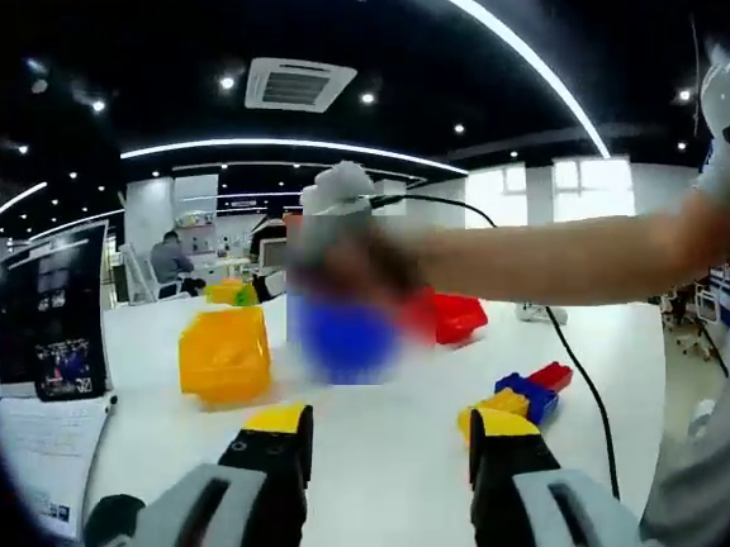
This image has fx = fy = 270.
The blurred blue bin seen at (x=342, y=341) or the spot at pixel (x=537, y=161), farther from camera?
spot at pixel (x=537, y=161)
The yellow bin seen at (x=223, y=353) or the spot at pixel (x=448, y=155), farther from camera?
spot at pixel (x=448, y=155)
The spot at pixel (x=510, y=475) or the spot at pixel (x=534, y=98), farther from camera?
spot at pixel (x=534, y=98)
The spot at pixel (x=600, y=339) or the spot at pixel (x=332, y=267), farther from camera?
spot at pixel (x=600, y=339)
For this image, determine the depth of the spot at pixel (x=448, y=342). (in metres) Just the number.
0.436
Give the 3D distance separating the yellow bin seen at (x=223, y=353) and the blurred blue bin seen at (x=342, y=341). (in metres) Just the number.
0.209
